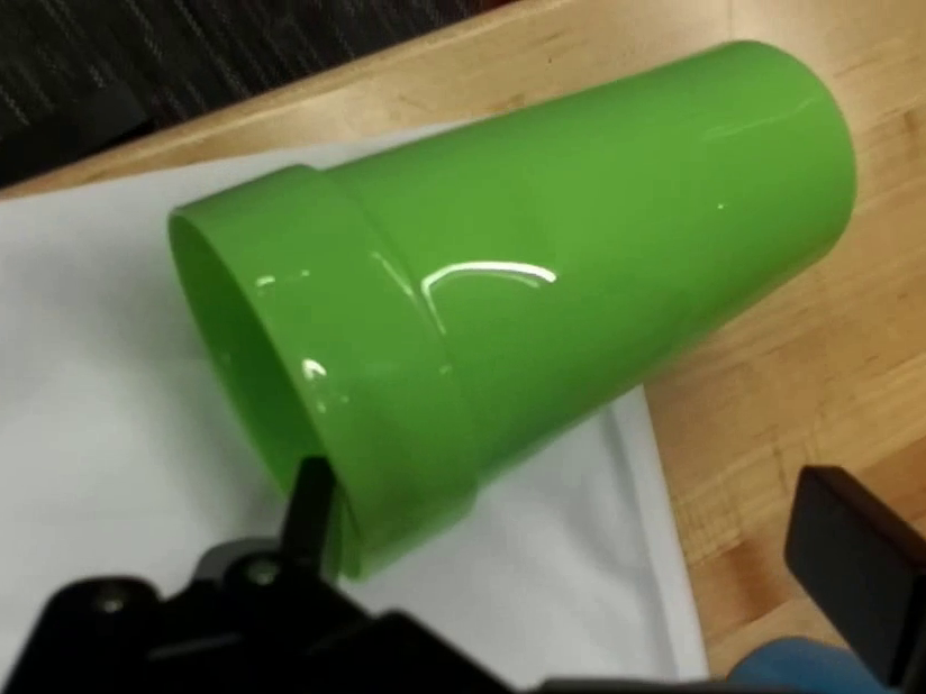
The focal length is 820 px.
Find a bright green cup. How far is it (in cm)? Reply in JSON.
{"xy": [446, 288], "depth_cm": 15.7}
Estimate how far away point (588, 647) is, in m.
0.249
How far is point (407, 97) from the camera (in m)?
0.237
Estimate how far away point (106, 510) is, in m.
0.217
